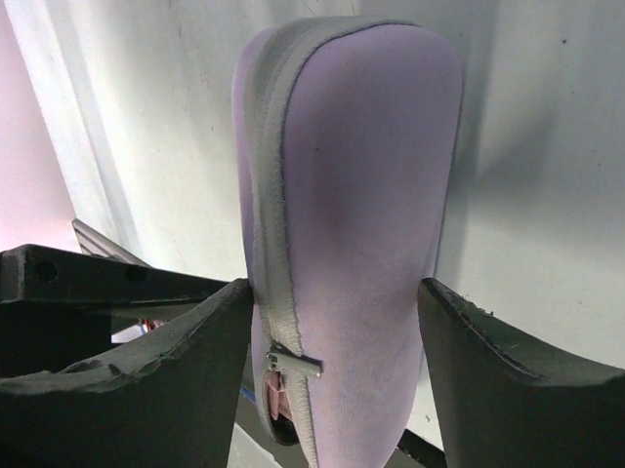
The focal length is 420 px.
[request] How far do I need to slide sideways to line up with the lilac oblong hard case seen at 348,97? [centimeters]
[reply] 0.3 cm to the right
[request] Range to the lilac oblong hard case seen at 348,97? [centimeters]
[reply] 9.6 cm
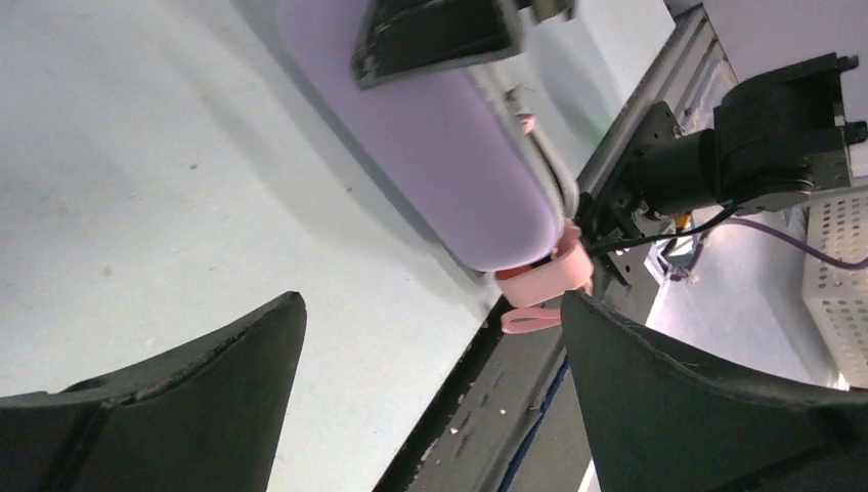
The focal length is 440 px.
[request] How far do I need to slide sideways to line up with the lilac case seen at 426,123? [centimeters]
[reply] 0.3 cm to the left
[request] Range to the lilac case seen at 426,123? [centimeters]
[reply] 20.8 cm
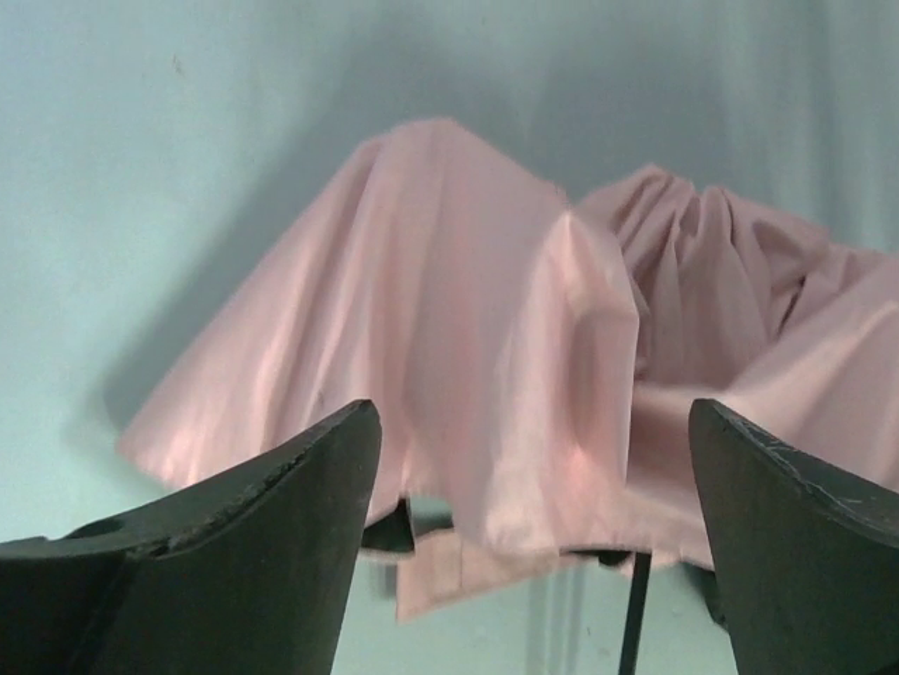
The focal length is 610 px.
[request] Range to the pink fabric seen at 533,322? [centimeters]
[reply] 20.3 cm
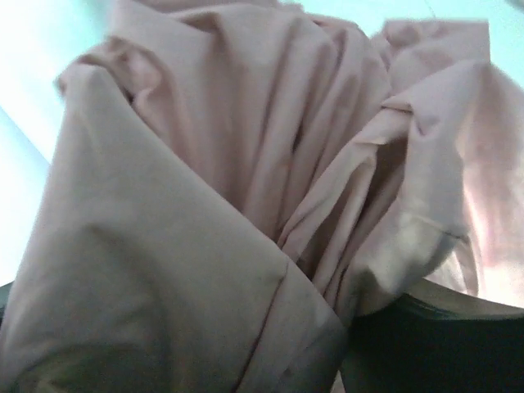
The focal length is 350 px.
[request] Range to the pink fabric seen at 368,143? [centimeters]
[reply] 8.4 cm
